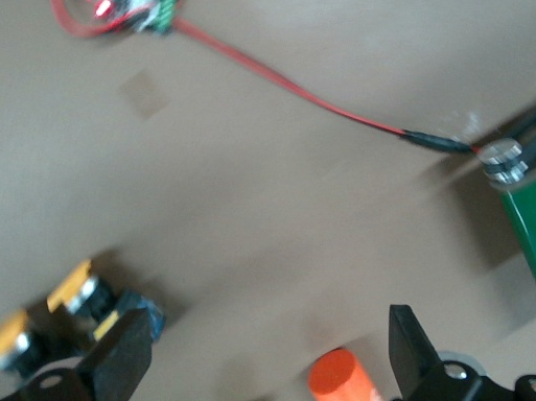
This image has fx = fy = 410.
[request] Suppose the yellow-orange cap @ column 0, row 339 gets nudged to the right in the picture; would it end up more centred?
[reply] Yes.
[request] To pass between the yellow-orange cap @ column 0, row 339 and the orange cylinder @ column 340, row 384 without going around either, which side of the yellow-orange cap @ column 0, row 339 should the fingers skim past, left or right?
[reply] Right.
